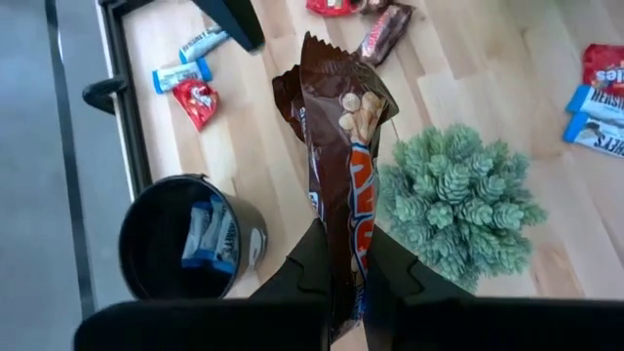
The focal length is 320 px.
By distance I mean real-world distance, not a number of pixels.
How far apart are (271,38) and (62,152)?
167.3cm

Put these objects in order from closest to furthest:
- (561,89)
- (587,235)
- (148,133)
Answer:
1. (587,235)
2. (561,89)
3. (148,133)

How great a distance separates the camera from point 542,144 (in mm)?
361

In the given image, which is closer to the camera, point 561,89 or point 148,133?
point 561,89

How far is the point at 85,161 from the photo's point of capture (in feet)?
5.10

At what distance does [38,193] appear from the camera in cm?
160.1

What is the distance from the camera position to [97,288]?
1.46 meters

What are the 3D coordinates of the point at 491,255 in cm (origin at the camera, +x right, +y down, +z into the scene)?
(14.4, 6.3, 25.5)

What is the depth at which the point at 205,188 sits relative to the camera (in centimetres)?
38.2

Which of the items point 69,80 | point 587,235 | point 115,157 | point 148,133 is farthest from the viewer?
point 69,80

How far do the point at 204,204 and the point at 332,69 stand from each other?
1.236 feet

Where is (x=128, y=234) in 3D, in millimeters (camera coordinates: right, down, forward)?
(-206, 62, 347)

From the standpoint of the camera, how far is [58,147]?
5.263 feet

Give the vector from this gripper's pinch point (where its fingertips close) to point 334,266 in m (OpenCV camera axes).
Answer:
(-0.005, 0.002, -0.035)

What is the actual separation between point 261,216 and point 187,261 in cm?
11.3

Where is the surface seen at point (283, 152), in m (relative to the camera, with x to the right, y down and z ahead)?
(-0.043, -0.035, 0.432)

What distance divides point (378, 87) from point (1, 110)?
2.41 m

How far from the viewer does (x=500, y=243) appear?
25.2 centimetres

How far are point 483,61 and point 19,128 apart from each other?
2216mm

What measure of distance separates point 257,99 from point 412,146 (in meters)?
0.25

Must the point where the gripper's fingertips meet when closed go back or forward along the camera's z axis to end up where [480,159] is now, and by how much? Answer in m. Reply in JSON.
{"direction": "forward", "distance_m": 0.134}

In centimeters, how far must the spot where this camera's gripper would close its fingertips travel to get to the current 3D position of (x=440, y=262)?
19.2

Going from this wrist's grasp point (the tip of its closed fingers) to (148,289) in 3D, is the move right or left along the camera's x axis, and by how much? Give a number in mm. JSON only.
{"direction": "left", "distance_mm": 193}

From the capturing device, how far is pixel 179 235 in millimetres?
417

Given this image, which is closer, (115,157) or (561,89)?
(561,89)

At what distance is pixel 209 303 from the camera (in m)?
0.04

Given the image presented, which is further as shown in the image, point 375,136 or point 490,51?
point 490,51
